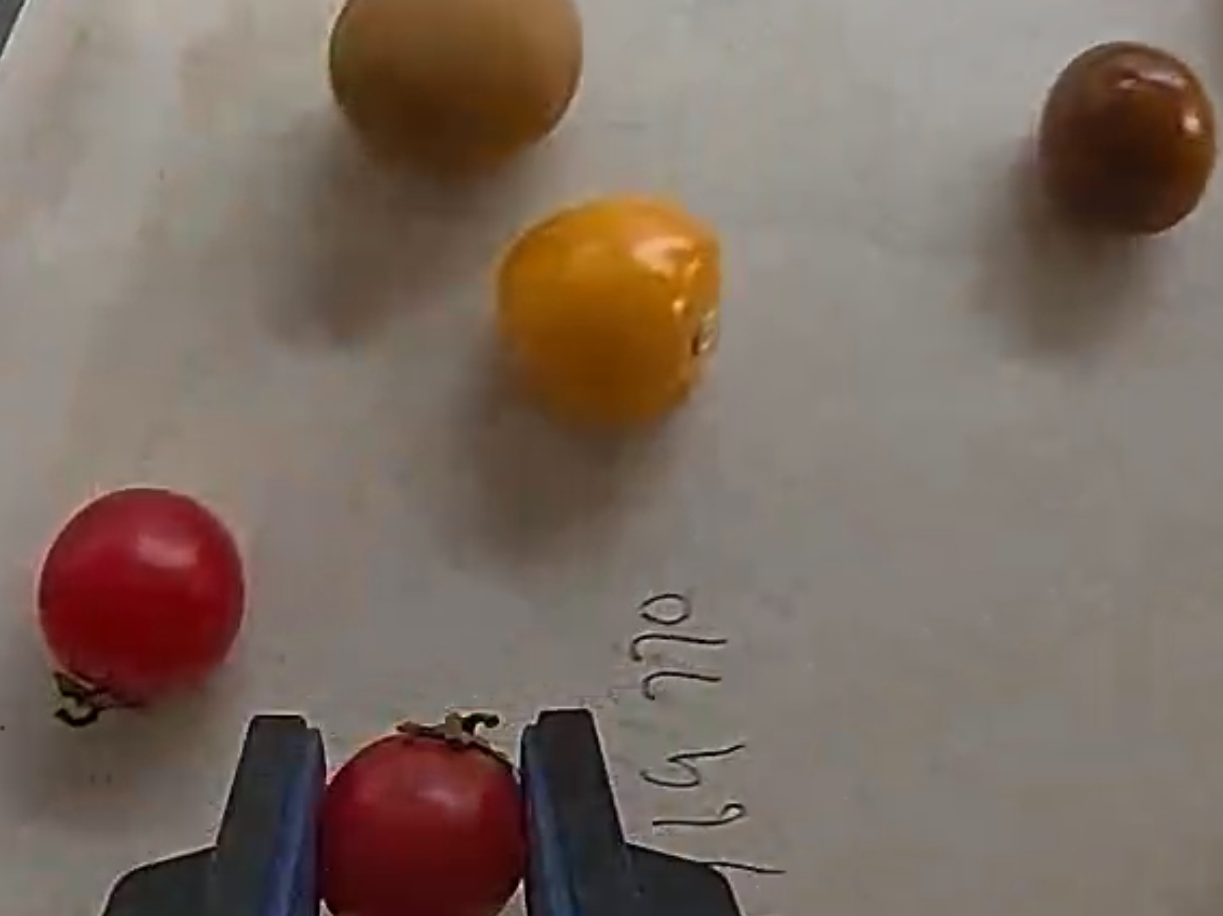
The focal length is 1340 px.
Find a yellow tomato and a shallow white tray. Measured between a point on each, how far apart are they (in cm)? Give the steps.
Yellow tomato: at (608, 294), depth ~ 13.3 cm
Shallow white tray: at (1137, 647), depth ~ 14.2 cm
Difference across the image ~ 7.8 cm
Depth difference = 14.2 - 13.3 = 0.9 cm
Total distance = sqrt(difference across the image**2 + depth difference**2) = sqrt(7.8**2 + 0.9**2) = 7.9 cm
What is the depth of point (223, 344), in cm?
15.6
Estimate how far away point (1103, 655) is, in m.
0.142
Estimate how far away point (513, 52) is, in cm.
13.7
